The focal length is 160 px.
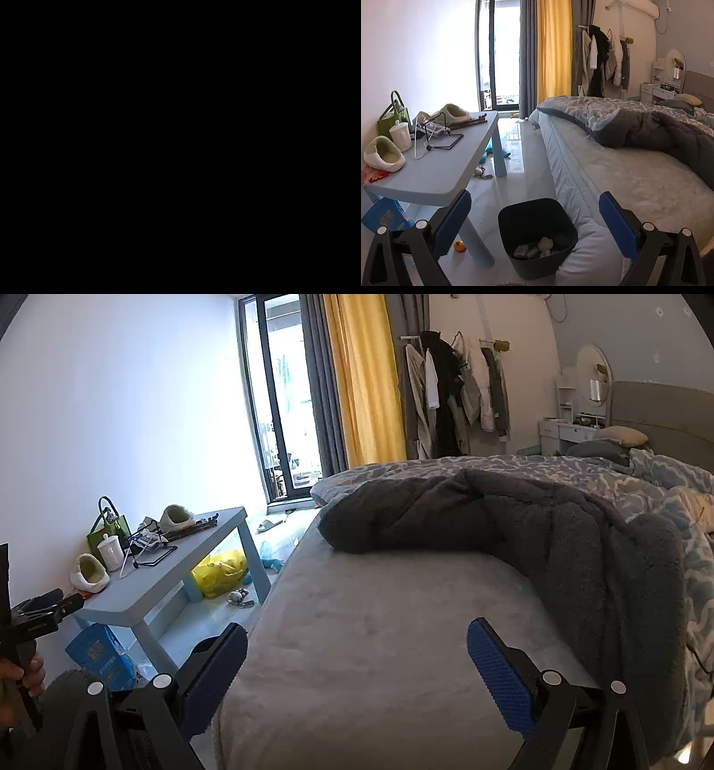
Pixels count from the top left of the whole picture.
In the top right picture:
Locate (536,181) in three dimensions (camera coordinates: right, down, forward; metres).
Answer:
(-0.005, 0.257, 1.064)

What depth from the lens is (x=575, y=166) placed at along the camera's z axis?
50.0 centimetres

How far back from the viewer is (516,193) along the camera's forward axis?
95.2 cm

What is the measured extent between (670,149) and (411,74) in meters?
1.449

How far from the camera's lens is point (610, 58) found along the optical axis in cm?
179.5

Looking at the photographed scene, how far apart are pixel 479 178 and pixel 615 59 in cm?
212.9

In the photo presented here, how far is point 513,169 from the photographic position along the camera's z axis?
3.901 ft

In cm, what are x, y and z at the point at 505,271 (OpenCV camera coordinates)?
(-13.0, 53.3, 49.7)

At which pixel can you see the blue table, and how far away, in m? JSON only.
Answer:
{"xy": [443, 166], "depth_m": 0.415}

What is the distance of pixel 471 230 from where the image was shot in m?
0.416

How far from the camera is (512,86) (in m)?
2.369

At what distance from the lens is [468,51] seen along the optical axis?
1.715 m

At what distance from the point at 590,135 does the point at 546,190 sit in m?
0.482

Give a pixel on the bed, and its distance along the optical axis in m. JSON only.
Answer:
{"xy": [626, 182], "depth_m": 0.364}

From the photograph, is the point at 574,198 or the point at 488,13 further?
the point at 488,13

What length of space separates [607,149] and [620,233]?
504mm

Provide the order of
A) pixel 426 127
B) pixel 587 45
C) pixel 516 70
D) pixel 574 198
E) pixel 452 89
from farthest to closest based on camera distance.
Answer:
pixel 516 70 → pixel 587 45 → pixel 452 89 → pixel 426 127 → pixel 574 198

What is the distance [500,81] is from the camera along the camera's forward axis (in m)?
2.307

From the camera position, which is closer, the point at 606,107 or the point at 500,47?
the point at 606,107
